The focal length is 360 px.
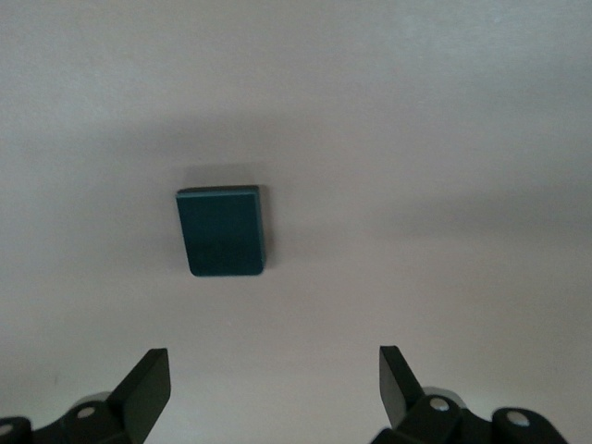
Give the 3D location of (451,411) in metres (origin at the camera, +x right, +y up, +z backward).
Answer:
(0.043, -0.053, -0.100)

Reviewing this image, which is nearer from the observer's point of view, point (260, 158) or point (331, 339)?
point (260, 158)

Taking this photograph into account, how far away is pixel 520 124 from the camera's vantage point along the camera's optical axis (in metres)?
0.284

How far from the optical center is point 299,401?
0.408 metres

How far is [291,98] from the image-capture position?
286 millimetres

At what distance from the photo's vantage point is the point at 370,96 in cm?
28.3

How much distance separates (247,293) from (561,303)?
30.6 centimetres

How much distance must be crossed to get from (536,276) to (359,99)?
0.769 feet

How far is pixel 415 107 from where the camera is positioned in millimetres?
284

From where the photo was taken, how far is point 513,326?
1.165 ft

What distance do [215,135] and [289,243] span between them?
0.116 meters

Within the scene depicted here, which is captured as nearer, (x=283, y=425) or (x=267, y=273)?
(x=267, y=273)

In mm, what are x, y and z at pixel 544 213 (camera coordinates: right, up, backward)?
(215, 9, -310)

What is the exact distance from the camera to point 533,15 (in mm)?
257

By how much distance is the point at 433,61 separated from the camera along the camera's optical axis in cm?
27.1

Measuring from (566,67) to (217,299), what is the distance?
0.356 meters

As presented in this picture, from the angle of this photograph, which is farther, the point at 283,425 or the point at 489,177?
the point at 283,425

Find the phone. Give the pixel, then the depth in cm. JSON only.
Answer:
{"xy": [224, 231], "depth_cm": 31.5}
